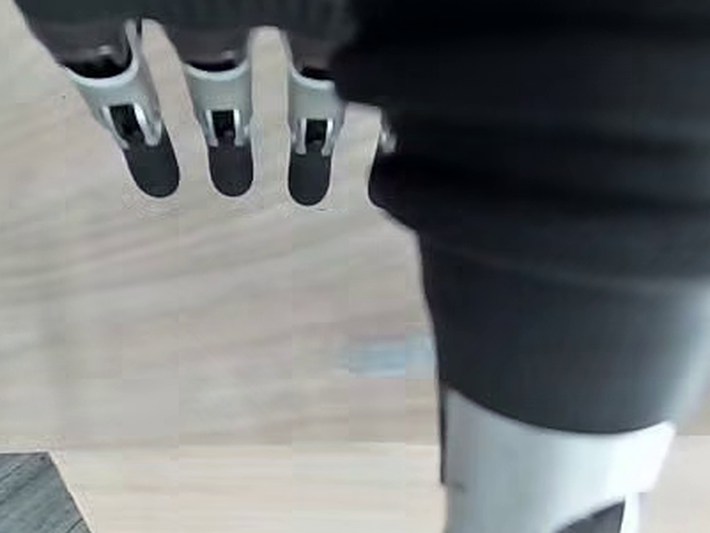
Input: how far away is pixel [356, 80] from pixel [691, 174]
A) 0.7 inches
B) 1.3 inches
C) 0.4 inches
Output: B
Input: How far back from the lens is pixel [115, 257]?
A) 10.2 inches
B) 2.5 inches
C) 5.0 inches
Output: A
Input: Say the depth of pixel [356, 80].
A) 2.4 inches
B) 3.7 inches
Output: A
